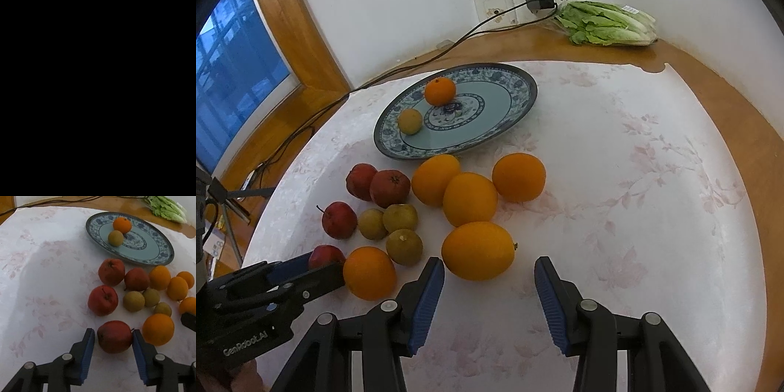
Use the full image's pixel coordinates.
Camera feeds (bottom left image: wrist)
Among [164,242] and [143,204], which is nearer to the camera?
[164,242]

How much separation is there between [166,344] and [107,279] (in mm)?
107

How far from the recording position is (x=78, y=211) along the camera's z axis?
11.06 inches

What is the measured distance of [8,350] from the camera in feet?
0.332

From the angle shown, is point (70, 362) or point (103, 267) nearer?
point (70, 362)

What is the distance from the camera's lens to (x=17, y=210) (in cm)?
25.9

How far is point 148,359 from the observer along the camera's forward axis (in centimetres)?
7.2

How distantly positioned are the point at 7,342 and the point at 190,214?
81.7 cm

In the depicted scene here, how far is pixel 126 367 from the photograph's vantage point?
0.114 metres

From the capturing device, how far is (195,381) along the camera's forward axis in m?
0.043

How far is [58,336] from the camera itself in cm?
12.1

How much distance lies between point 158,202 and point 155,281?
0.428 m

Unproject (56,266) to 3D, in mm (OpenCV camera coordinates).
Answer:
(-56, -36, 165)

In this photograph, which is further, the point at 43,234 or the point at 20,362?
the point at 43,234

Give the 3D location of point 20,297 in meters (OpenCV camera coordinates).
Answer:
(-0.091, 0.003, 0.134)

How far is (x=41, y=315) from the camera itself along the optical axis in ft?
0.421

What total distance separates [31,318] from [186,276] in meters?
0.221
